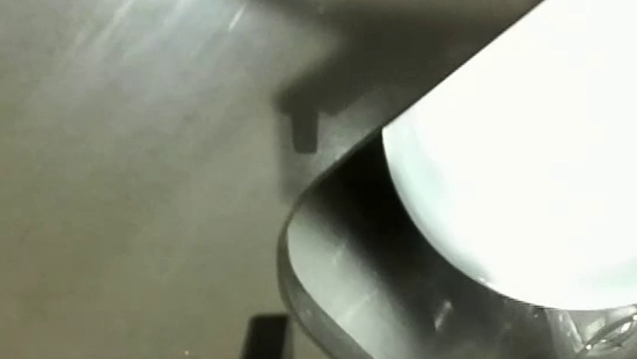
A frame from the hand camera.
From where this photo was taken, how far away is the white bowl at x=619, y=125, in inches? Approx. 13.6 inches
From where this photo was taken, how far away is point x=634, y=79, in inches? Approx. 13.4 inches
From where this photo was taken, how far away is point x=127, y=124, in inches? Approx. 8.5 inches
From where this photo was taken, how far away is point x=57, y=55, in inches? Approx. 8.2 inches
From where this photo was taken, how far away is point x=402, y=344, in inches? Approx. 15.0 inches
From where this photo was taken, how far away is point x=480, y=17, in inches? Approx. 7.9 inches
